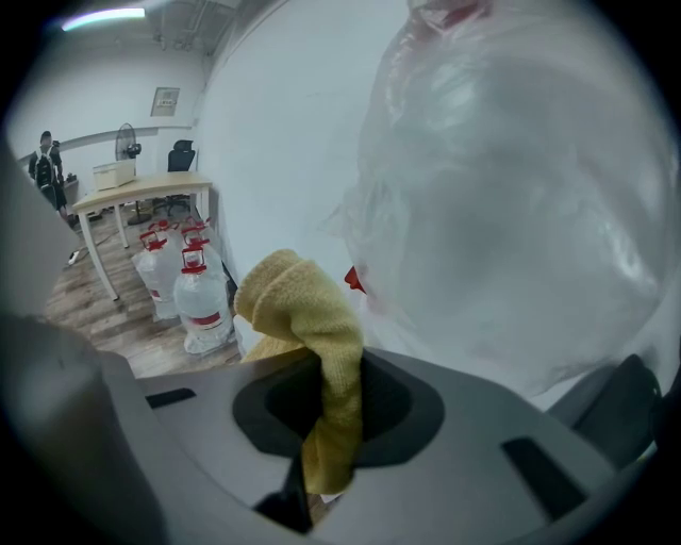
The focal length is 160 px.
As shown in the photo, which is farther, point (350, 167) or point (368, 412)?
point (350, 167)

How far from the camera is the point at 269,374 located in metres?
0.063

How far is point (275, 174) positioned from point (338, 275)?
1.414 ft

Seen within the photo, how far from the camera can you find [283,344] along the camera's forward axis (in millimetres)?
94

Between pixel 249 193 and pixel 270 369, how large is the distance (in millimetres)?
806

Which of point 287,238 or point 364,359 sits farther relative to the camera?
point 287,238

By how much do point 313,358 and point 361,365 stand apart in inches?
1.17

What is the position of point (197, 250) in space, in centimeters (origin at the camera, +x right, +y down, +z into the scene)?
(-72.7, -9.8, 63.7)

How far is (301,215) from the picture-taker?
45.0 cm

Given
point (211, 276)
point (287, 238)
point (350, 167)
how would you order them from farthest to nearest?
1. point (211, 276)
2. point (287, 238)
3. point (350, 167)

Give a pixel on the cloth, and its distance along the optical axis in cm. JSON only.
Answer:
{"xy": [303, 315], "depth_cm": 8.5}

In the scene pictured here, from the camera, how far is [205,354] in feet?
2.209

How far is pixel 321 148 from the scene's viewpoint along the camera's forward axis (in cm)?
34.6

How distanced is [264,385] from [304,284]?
5.3 cm

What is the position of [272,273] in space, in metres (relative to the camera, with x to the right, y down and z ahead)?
(-0.041, 0.002, 0.090)

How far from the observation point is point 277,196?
0.511 metres

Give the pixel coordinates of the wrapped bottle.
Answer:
(521,192)

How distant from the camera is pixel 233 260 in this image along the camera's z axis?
97.1 cm

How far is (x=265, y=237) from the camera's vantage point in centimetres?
61.9
